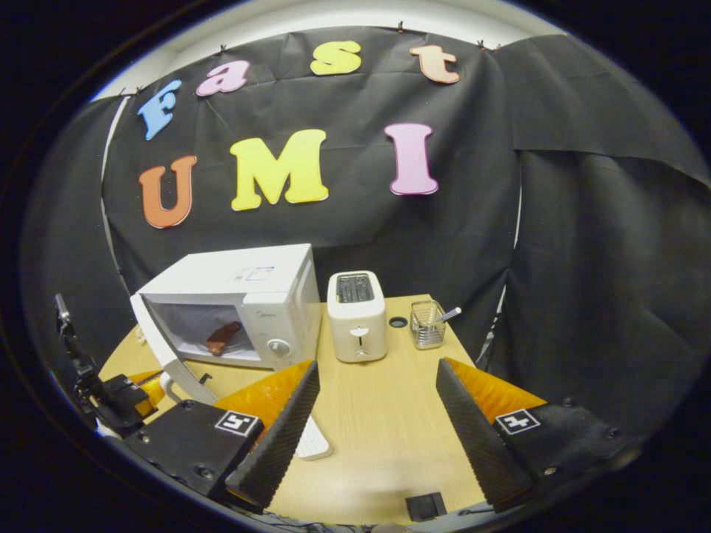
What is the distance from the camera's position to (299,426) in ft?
0.29

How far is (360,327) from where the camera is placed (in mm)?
483

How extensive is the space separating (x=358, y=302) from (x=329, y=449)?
358 millimetres

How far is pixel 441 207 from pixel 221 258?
2.515ft

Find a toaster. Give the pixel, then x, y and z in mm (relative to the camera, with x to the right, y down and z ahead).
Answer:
[355,314], at (0, 112, 478)

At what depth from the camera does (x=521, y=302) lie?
32.47 inches

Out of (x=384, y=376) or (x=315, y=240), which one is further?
(x=315, y=240)

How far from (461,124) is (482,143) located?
0.12m

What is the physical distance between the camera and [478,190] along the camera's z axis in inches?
31.06

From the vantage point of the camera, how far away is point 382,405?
40.1 cm

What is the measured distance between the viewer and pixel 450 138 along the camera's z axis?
28.06 inches

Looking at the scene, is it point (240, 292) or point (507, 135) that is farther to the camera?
point (507, 135)

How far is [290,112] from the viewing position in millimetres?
690

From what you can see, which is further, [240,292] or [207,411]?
[240,292]

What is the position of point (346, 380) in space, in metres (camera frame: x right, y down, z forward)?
(-0.024, 0.293, 0.477)

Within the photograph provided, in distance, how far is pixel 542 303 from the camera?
690 mm

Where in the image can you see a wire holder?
(426, 325)

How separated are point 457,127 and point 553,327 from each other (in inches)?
36.84

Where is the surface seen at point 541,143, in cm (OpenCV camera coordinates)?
(65.7, -51.4, 53.2)
